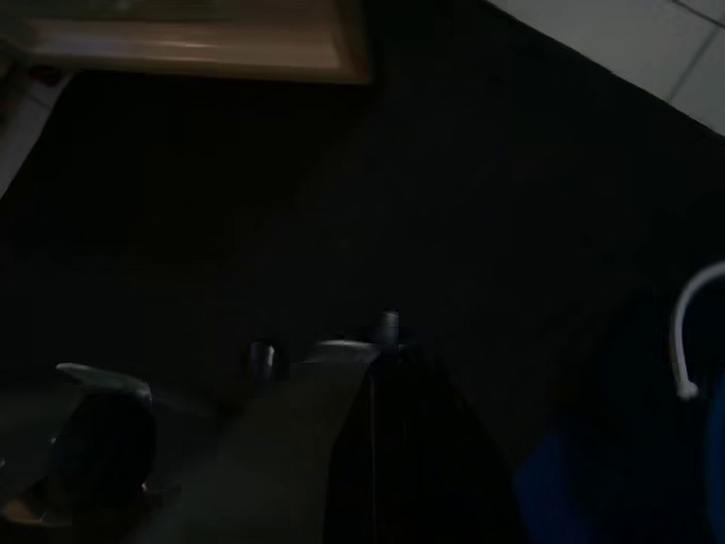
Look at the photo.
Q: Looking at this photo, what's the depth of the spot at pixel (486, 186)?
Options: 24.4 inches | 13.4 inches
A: 24.4 inches
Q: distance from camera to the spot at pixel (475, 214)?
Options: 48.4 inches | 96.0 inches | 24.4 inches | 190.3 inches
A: 24.4 inches
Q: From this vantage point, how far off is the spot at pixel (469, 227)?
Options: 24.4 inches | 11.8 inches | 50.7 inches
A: 24.4 inches
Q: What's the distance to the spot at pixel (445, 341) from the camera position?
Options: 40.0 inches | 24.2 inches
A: 24.2 inches
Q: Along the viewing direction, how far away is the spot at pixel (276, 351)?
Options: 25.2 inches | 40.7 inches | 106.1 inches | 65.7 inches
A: 25.2 inches
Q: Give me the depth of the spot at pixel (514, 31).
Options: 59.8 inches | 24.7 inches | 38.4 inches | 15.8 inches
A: 24.7 inches
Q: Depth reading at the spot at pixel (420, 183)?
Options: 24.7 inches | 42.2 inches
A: 24.7 inches
